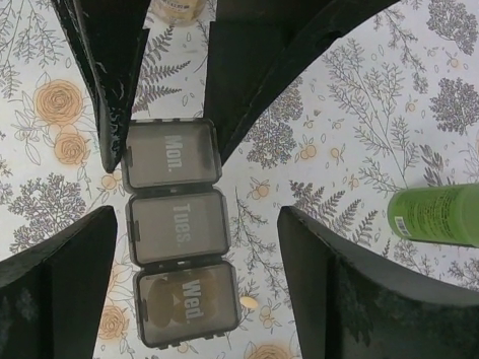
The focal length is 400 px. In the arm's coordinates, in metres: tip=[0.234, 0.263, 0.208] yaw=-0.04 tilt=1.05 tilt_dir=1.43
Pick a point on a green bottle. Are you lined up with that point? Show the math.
Green bottle: at (471, 215)
Spot straight below the gripper: (192, 218)
Gap right in the image: about 0.215 m
Gap up in the image: about 0.006 m
Image right, in the arm's axes = (cos(yaw), sin(yaw)) = (cos(-0.04), sin(-0.04)) = (0.999, -0.040)
Image up, in the arm's axes = (-sin(yaw), cos(yaw)) = (0.040, 0.999)
Move = gap right * image right + gap up * image up = 0.215 * (0.999, -0.040) + 0.006 * (0.040, 0.999) = (0.215, -0.003) m
New position = tip + move = (0.234, 0.263) + (0.215, -0.003) = (0.449, 0.260) m
Length of the move = sqrt(0.215^2 + (-0.003)^2) = 0.215 m
Lined up (within 0.02 m)? 0.215 >= 0.02, so no
